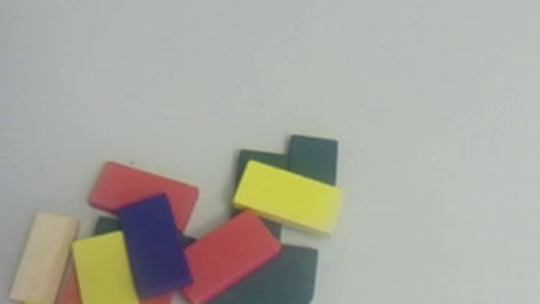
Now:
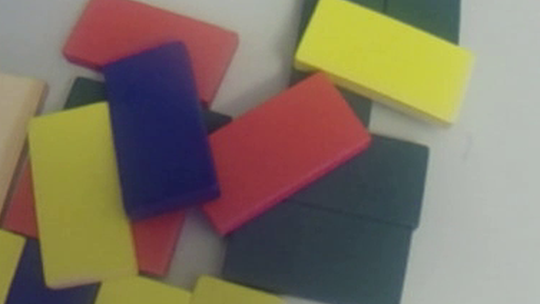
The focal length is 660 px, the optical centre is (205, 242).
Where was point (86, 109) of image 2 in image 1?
[109, 235]
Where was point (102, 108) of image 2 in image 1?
[119, 234]
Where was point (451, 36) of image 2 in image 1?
[331, 181]
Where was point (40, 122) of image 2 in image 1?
[79, 244]
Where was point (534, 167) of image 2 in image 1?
[389, 257]
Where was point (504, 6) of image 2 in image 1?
[368, 157]
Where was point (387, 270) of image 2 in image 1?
out of view
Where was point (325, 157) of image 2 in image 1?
[254, 258]
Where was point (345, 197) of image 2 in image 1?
[268, 282]
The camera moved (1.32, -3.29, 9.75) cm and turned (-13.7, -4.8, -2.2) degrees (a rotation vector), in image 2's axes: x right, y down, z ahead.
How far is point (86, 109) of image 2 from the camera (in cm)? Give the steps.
In image 1: (109, 235)
Lens distortion: small
With the camera's turn undone = (109, 235) rotated by (13.7, 4.8, 2.2) degrees = (166, 72)
Parallax in x = 166 − 86 = 80 px
Pixels from centre = 166 − 205 = -39 px
Depth = (focal length × move right − pixels from centre × move ahead) ÷ parallax = (660 × 1.32 − (-39) × 9.75) ÷ 80 = (871.2 − (-380.25)) ÷ 80 = 1251.45 ÷ 80 = 15.6 cm
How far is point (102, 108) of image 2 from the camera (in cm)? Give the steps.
In image 1: (119, 234)
Lens distortion: small
With the camera's turn undone = (119, 234) rotated by (13.7, 4.8, 2.2) degrees = (177, 71)
Parallax in x = 177 − 102 = 75 px
Pixels from centre = 177 − 205 = -28 px
Depth = (focal length × move right − pixels from centre × move ahead) ÷ parallax = (660 × 1.32 − (-28) × 9.75) ÷ 75 = (871.2 − (-273)) ÷ 75 = 1144.2 ÷ 75 = 15.3 cm
